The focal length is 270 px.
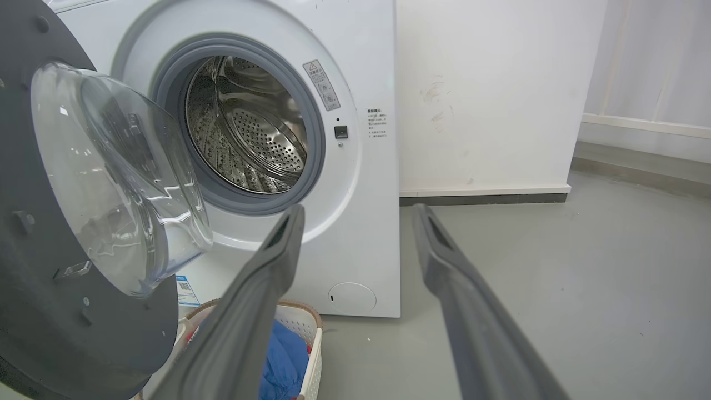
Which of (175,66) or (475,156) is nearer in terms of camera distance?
(175,66)

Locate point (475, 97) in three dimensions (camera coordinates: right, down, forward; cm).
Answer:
(42.8, -34.5, 95.3)

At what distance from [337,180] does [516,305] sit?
567 mm

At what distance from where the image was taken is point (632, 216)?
951 millimetres

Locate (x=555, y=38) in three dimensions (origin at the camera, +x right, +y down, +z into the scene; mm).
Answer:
(641, -497, 839)

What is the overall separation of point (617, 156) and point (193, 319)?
1834 millimetres

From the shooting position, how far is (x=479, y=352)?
0.06 meters

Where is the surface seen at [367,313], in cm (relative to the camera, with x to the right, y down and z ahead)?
(3.6, 28.5, 66.1)

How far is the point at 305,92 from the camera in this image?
1.489ft

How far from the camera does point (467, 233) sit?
3.187ft

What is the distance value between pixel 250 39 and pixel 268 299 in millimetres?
467

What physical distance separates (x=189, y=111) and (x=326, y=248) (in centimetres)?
40.9

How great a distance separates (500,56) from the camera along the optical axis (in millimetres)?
887

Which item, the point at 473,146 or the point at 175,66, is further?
the point at 473,146

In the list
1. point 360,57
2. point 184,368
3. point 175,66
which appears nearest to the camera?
point 184,368

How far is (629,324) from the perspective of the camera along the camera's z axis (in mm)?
598

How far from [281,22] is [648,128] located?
5.566 ft

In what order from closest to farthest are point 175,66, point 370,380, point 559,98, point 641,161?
point 175,66 < point 370,380 < point 559,98 < point 641,161

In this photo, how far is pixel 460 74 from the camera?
0.93 m

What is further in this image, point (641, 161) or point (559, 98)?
point (641, 161)

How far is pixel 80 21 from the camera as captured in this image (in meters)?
0.43

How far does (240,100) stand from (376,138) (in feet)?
1.98

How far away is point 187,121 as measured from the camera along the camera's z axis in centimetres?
57.0
